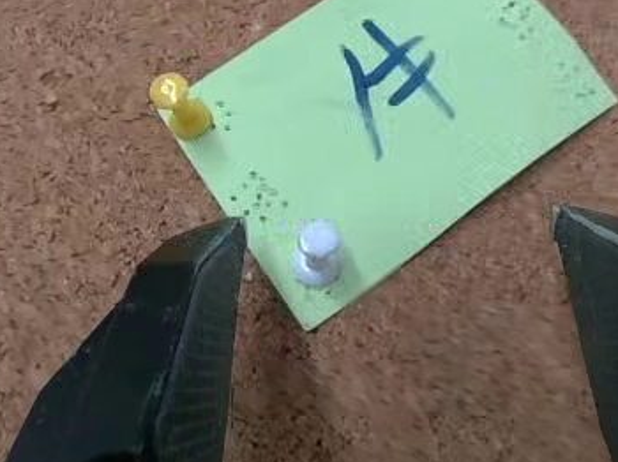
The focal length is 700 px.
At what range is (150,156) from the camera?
0.126 meters

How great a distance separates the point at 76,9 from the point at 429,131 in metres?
0.075

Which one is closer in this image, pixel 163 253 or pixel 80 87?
pixel 163 253

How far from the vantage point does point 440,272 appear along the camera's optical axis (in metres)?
0.117

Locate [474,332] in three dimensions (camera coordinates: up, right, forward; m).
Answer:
(-0.016, 0.027, 0.114)

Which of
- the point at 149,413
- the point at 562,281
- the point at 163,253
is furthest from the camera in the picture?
the point at 562,281

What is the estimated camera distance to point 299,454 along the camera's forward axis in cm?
10.8

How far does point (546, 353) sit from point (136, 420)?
72mm

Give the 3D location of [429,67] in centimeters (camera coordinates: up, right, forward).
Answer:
(3.1, 2.3, 13.0)

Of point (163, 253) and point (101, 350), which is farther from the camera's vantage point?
point (163, 253)

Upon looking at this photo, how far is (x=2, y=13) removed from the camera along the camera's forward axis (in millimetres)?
137

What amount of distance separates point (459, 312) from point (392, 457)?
2.5 cm

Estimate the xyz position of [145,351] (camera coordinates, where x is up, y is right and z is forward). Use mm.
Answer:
(-12, -17, 73)

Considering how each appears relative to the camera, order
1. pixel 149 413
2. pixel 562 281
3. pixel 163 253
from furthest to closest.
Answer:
pixel 562 281
pixel 163 253
pixel 149 413

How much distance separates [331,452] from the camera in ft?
0.356

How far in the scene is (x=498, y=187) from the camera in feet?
0.398

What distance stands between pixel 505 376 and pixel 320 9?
0.253 ft

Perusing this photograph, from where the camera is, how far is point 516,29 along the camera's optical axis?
0.435ft

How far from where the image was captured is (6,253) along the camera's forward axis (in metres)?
0.120

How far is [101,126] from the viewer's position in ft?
0.420

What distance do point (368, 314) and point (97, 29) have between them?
77mm

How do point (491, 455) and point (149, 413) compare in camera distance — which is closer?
point (149, 413)
